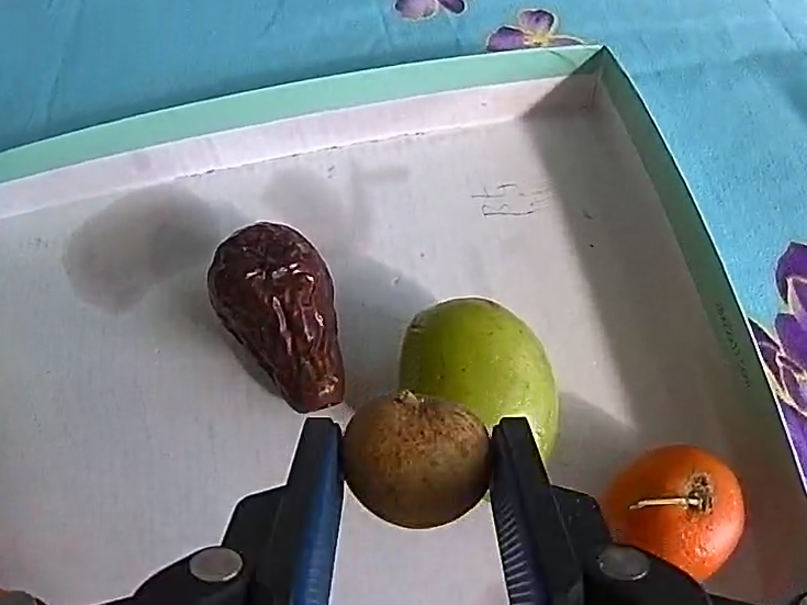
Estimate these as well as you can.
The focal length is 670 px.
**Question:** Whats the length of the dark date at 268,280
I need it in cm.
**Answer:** Approx. 5.4 centimetres.

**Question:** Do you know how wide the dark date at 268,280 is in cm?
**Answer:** Approx. 3.0 centimetres.

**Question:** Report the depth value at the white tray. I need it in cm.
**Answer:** Approx. 18.6 centimetres.

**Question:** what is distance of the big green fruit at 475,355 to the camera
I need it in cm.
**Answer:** Approx. 15.6 centimetres.

